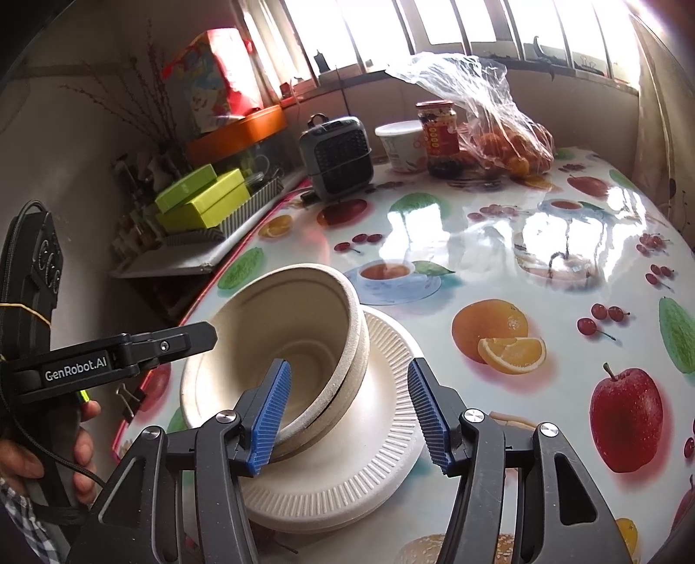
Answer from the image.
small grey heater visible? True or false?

true

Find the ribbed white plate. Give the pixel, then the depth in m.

column 382, row 468, 0.121 metres

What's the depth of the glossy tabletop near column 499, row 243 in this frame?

It's about 0.255 metres away.

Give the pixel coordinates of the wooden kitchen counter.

This image doesn't seem to have a wooden kitchen counter in it.

